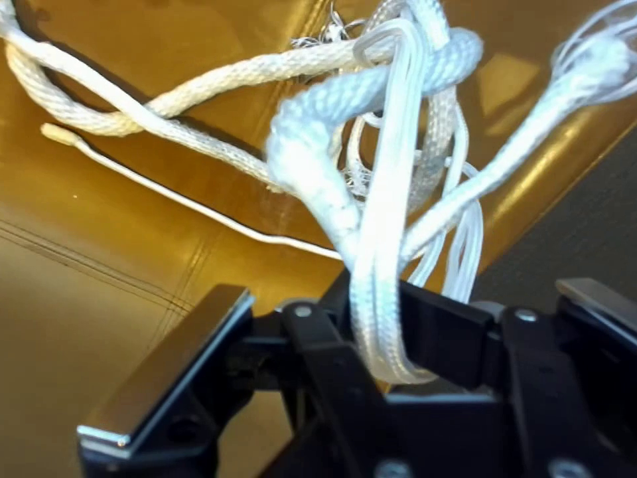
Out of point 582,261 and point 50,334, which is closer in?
point 50,334

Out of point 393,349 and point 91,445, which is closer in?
point 91,445

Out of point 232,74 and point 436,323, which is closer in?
point 436,323

